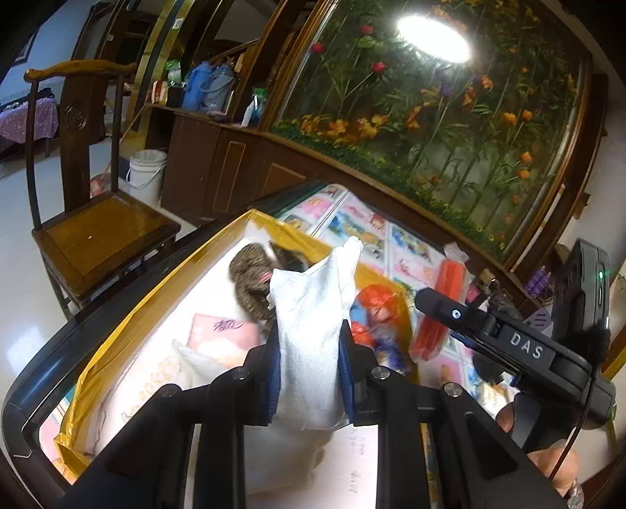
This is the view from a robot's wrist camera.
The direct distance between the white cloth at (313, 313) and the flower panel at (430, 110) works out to 146 cm.
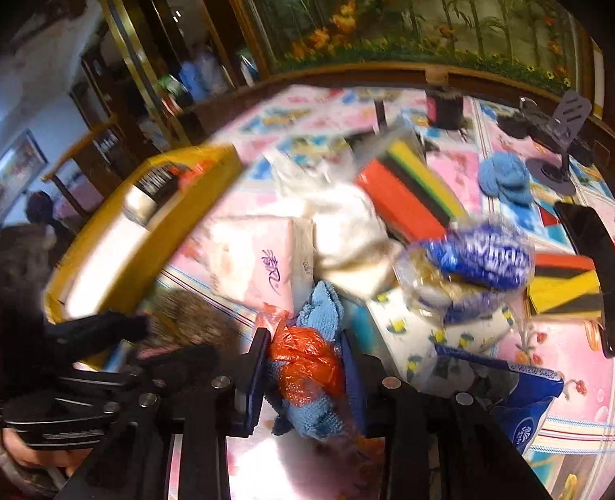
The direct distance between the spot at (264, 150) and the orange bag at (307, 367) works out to 34 cm.
